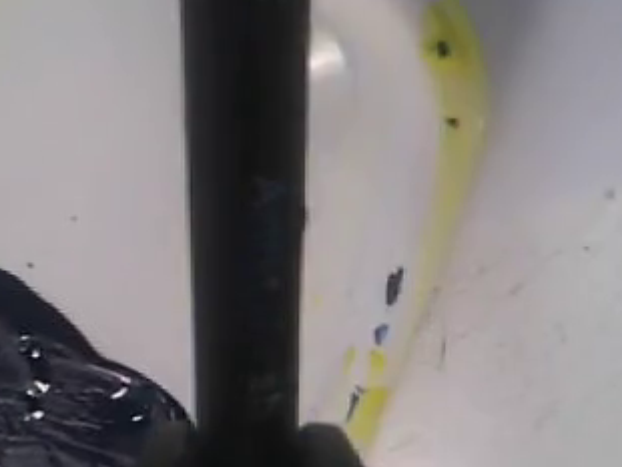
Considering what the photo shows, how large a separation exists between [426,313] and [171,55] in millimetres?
58

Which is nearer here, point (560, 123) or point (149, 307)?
point (560, 123)

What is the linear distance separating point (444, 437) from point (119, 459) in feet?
0.246

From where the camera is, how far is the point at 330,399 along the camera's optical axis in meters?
0.170

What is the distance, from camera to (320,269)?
159 millimetres

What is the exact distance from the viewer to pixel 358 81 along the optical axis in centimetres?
13.6

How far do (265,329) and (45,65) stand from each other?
8.0 centimetres

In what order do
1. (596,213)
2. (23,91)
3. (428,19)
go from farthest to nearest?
(23,91)
(596,213)
(428,19)

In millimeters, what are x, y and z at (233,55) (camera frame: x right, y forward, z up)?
(-7, 85, 15)

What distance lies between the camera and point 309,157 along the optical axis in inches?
5.82

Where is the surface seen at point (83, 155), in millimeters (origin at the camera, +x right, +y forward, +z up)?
(-38, 165, 13)

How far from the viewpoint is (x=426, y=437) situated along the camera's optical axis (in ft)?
0.587

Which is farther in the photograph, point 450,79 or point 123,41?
point 123,41

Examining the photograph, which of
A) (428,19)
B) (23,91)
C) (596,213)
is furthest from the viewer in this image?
(23,91)

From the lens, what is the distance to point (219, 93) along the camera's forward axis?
8.6 cm

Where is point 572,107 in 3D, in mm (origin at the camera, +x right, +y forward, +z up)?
(34, 132, 16)

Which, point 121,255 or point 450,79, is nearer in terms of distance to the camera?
point 450,79

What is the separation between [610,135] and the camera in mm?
133

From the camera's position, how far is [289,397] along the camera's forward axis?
0.102 meters

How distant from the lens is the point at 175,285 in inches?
6.87

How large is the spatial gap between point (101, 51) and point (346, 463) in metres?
0.078

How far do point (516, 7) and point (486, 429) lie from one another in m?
0.077
